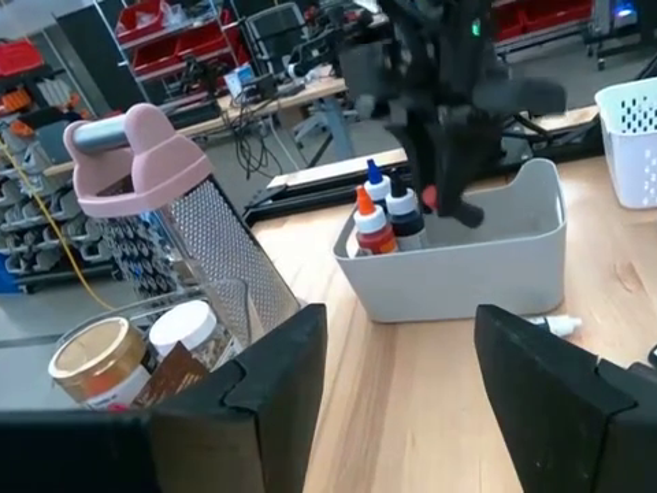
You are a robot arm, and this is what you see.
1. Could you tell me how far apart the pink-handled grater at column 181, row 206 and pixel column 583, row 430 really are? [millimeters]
340 millimeters
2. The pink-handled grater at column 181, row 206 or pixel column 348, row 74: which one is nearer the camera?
pixel column 348, row 74
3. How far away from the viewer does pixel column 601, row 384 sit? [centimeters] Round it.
6 centimeters
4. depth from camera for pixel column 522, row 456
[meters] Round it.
0.08 meters
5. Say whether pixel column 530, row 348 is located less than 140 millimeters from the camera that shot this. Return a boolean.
true
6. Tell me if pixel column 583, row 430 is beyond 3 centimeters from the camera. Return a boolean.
true
